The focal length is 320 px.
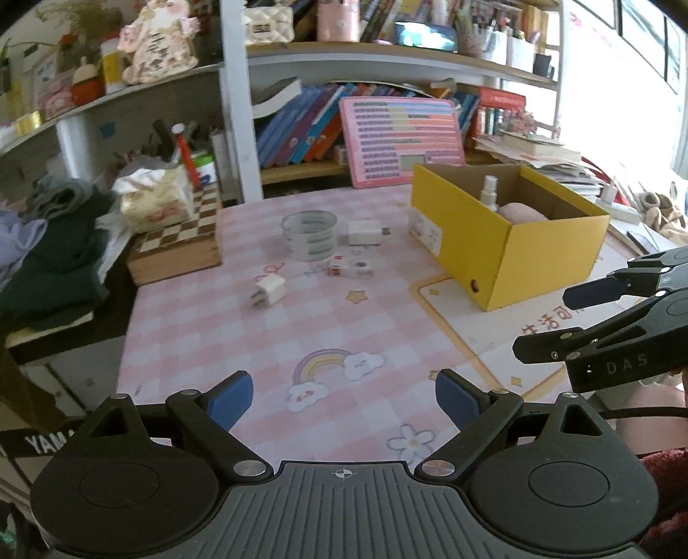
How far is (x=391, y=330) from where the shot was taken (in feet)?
1.137

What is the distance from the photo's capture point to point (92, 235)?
0.397 meters

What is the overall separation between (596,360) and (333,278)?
1.120 feet

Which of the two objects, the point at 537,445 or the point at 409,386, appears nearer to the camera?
the point at 537,445

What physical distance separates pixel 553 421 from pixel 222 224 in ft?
1.863

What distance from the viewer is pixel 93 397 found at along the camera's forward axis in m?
0.830

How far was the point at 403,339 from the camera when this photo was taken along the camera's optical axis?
0.335m

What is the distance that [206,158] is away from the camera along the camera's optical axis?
2.017ft

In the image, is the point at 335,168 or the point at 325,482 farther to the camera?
the point at 335,168

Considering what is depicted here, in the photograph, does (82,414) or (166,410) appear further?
(82,414)

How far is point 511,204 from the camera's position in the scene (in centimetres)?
45.1

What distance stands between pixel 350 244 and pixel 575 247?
330mm

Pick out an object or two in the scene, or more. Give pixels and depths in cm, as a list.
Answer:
- pink checked bench [241,344]: 33.2 cm

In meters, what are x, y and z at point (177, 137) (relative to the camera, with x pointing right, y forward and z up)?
(-0.336, 0.521, 0.318)

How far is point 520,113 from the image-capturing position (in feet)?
2.658

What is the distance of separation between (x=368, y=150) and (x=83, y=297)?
0.619 meters

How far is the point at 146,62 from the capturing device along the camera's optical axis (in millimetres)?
377

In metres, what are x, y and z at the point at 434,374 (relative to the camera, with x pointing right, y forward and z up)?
(0.086, 0.298, -0.075)
